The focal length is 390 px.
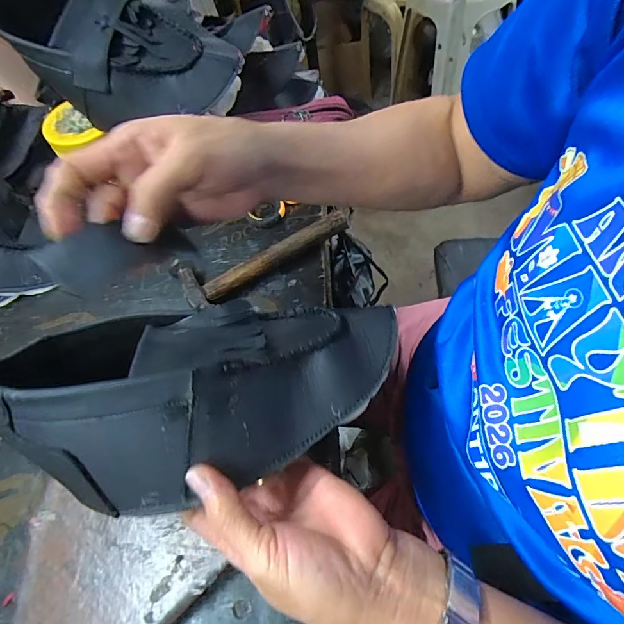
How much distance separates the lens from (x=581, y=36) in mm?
194

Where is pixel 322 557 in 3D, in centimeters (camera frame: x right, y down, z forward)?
(0.5, 12.3, 19.7)

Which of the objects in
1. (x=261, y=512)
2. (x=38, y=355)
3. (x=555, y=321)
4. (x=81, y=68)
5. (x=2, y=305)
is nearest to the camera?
(x=555, y=321)

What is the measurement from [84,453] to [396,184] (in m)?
0.29

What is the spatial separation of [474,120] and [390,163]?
66 millimetres

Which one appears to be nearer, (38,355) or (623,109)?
(623,109)

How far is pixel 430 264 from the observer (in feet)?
4.10

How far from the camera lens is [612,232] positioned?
18.0 cm

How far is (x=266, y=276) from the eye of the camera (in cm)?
41.8

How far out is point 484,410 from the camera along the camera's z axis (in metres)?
0.24

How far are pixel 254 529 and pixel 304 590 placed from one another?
36 millimetres

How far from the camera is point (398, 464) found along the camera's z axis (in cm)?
45.0

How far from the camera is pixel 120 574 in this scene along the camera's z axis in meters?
0.28

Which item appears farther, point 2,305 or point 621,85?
point 2,305

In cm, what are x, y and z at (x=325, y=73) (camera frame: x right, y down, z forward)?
(5.5, -99.8, 164.4)

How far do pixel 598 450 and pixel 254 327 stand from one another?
210mm

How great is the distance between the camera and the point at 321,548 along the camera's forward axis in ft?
0.66

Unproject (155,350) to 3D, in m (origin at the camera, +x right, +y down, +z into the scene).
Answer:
(-0.102, 0.025, 0.257)

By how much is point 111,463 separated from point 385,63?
188.1cm

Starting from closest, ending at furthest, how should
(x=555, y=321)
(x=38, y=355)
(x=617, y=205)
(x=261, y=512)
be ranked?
1. (x=617, y=205)
2. (x=555, y=321)
3. (x=261, y=512)
4. (x=38, y=355)

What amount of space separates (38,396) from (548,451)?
0.27 metres

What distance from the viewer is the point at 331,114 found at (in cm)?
46.3
